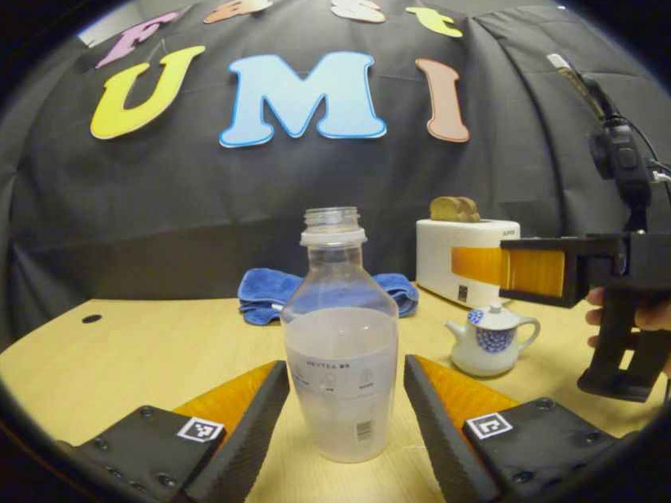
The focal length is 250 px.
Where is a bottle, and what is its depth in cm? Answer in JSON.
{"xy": [340, 312], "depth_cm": 11.8}
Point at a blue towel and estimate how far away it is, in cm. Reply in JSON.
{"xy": [269, 285], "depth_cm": 48.5}
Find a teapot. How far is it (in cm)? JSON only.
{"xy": [485, 349], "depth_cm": 21.1}
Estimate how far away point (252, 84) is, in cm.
44.4
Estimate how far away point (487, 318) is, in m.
0.230
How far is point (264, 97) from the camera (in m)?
0.456
